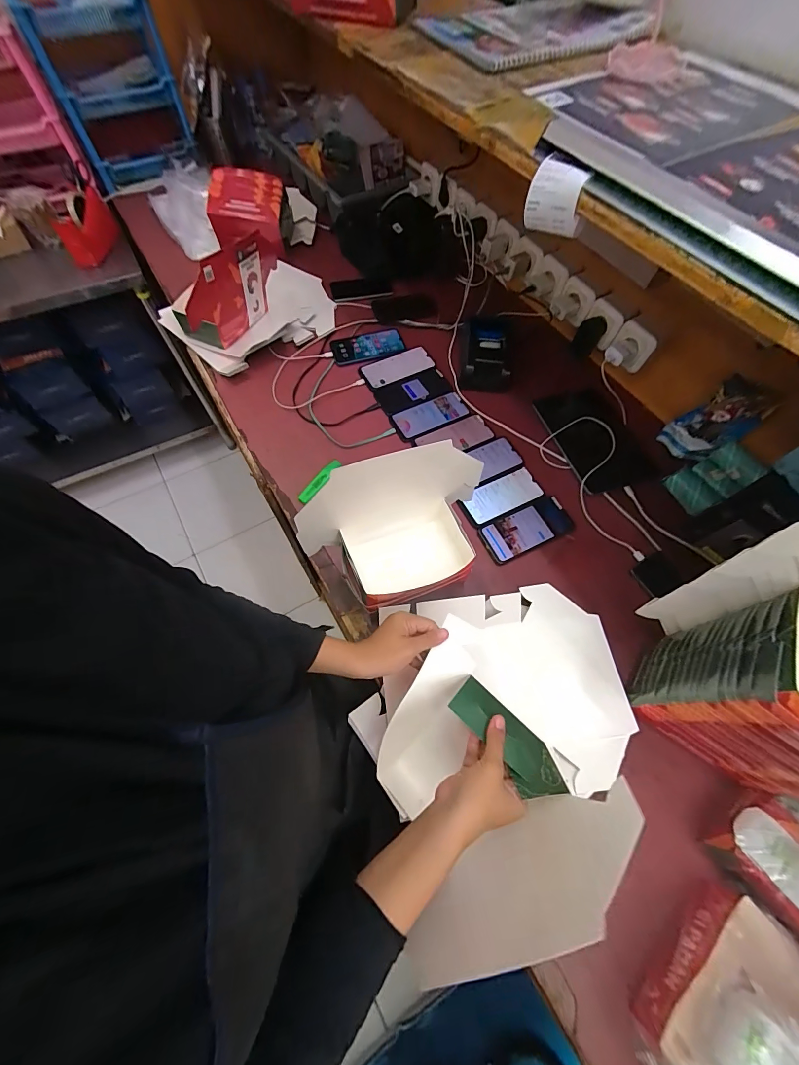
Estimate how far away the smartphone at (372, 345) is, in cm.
86.8
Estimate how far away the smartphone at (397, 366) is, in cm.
84.2
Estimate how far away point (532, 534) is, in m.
0.67
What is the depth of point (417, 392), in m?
0.81
